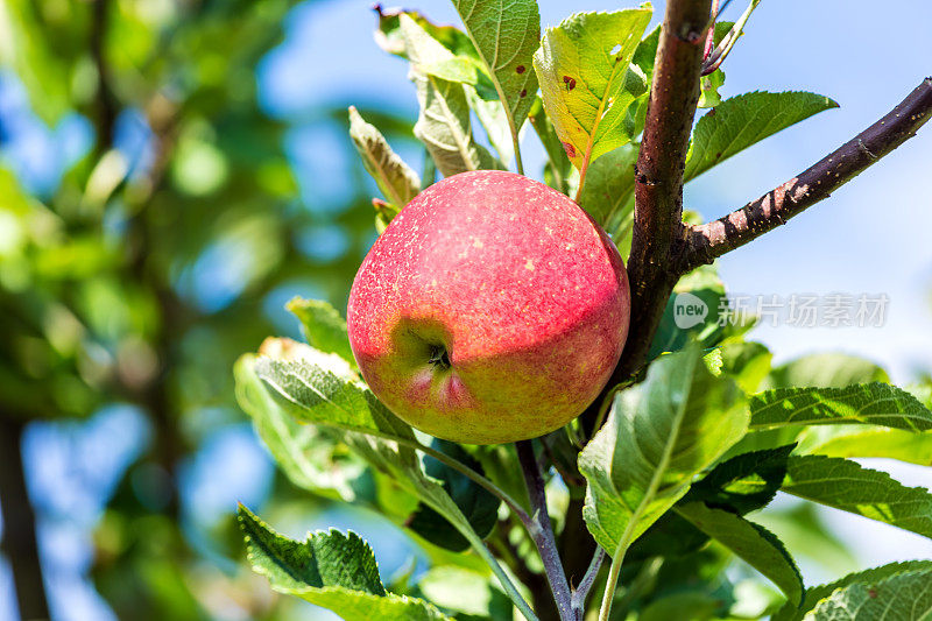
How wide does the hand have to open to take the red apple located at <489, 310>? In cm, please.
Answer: 7
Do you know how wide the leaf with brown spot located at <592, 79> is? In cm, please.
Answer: 3
